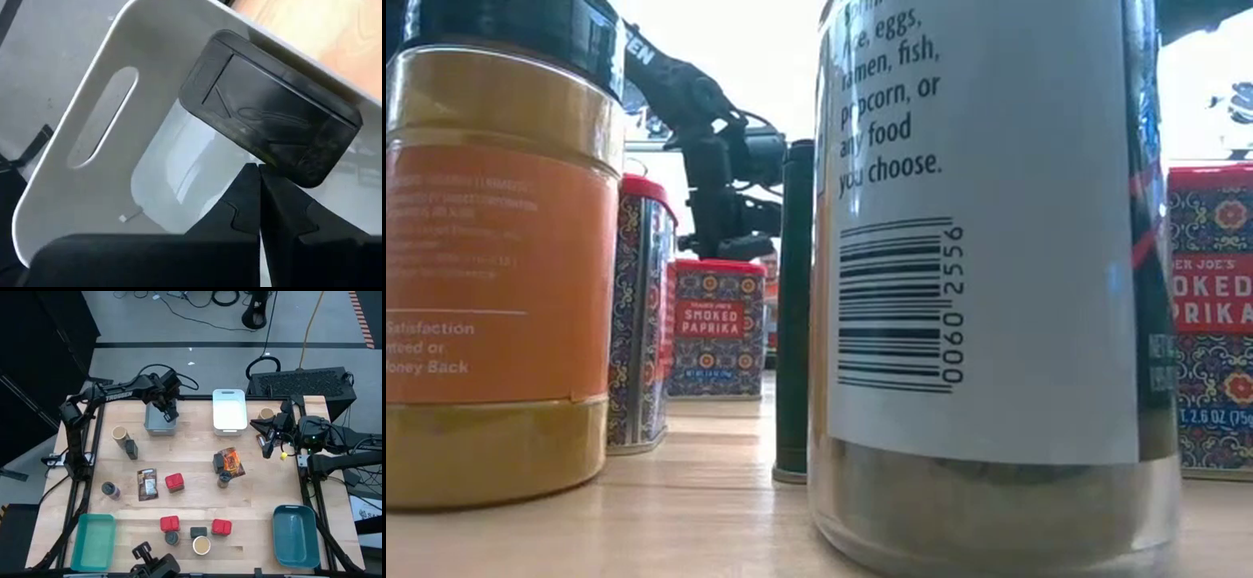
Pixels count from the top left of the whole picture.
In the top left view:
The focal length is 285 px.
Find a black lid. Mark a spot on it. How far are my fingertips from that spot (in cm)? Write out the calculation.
Where the fingertips would meet: at (257, 181), depth ≈ 11.0 cm
Black lid: at (268, 110), depth ≈ 8.8 cm
Forward = object depth - fingertip depth = 8.8 - 11.0 = -2.2 cm
Right of the fingertips ≈ 0.2 cm
Down from the fingertips ≈ -2.5 cm
Straight-line distance = sqrt(forward^2 + right^2 + down^2) = sqrt((-2.2)^2 + 0.2^2 + (-2.5)^2) = 3.3 cm
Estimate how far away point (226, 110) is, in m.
0.091
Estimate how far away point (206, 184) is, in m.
0.184
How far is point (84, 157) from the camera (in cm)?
14.4
